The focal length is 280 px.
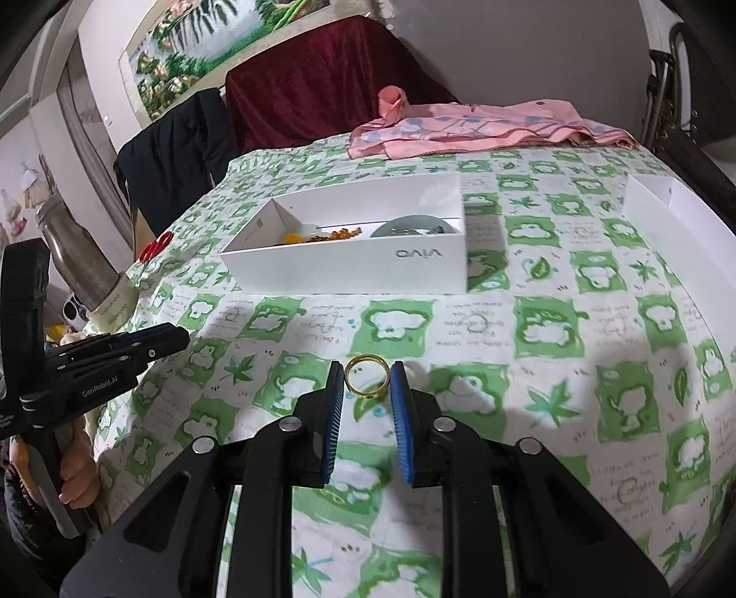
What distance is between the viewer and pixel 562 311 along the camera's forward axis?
14.0cm

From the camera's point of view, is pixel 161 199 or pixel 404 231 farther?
pixel 161 199

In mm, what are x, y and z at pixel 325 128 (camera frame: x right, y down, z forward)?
(-93, -402, 566)

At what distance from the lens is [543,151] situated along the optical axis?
0.992 ft

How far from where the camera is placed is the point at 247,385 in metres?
0.164

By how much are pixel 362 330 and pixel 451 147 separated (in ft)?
1.014

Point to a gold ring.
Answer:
(367,376)

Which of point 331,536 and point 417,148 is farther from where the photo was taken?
point 417,148

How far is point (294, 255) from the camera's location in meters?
0.186

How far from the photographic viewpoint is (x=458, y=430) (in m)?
0.072

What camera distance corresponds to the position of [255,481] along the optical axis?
0.172 ft

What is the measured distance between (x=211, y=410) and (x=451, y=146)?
40.6cm

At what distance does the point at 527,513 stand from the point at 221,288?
0.931 feet

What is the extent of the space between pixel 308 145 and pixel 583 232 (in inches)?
23.10

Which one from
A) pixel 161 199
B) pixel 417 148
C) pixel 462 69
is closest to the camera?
pixel 417 148

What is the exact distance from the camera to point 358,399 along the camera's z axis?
14.2 cm

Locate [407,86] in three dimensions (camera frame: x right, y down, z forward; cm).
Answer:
(10.3, -52.3, 53.7)

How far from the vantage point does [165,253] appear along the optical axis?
377 millimetres
